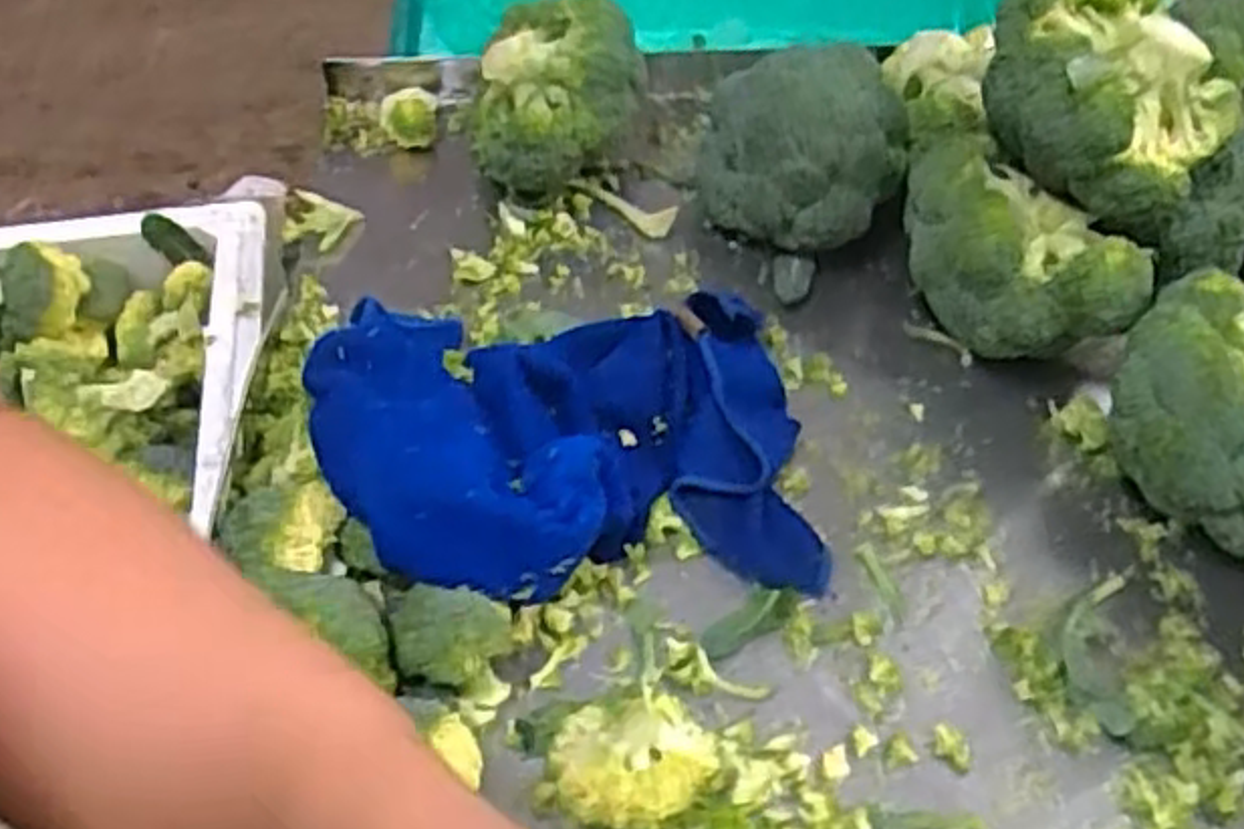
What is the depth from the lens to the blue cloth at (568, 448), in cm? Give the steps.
Opposite edges: (312, 448), (798, 438)
Actual span parallel to the image plane ≈ 23.2 cm
Span in the image = sqrt((798 - 312)^2 + (448 - 438)^2) = 486 px
Focal length ≈ 1170 px
Distance = focal length * actual span / span in the image = 1170 * 23.2 / 486 = 55.9 cm
